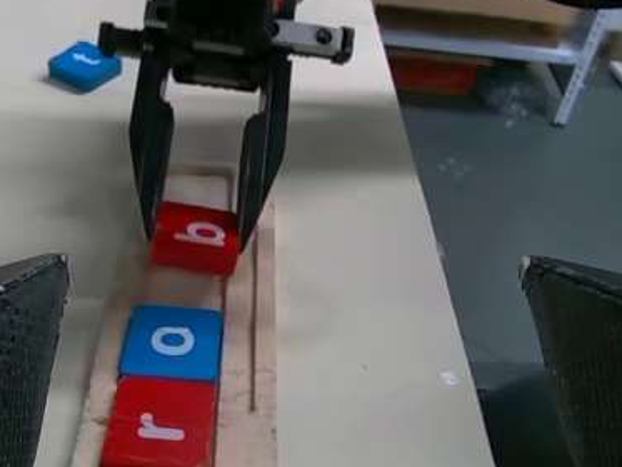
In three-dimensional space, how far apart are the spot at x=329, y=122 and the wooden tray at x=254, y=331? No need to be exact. 6 inches.
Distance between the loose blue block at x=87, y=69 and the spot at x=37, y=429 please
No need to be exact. 12 inches.
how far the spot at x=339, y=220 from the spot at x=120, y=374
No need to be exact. 5 inches.
